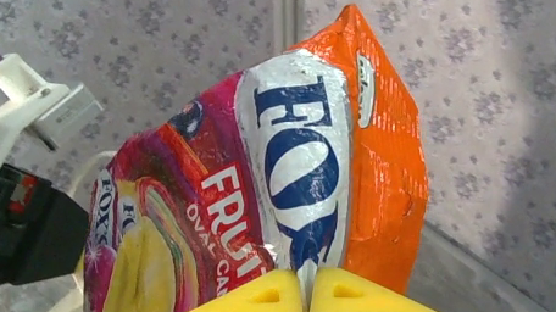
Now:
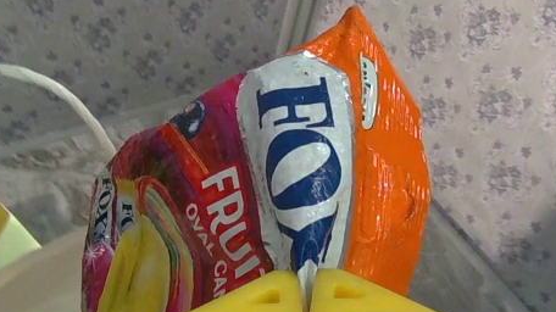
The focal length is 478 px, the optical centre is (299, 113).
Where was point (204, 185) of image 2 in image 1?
moved
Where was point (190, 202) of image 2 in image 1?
moved
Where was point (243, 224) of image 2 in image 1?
moved
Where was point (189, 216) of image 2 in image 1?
moved
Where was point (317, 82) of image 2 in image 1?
moved
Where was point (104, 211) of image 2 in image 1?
on the gripper
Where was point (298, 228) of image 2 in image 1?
moved
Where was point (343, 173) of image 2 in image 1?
moved
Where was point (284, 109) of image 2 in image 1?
moved
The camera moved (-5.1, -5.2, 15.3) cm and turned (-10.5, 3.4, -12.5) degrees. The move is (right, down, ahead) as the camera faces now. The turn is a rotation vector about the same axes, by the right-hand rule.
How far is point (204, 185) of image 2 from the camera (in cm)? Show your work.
In image 1: it moved, so can't triangulate
Depth by eye ~ 12.5 cm
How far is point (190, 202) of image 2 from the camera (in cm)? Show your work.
In image 1: it moved, so can't triangulate
Depth by eye ~ 12.6 cm
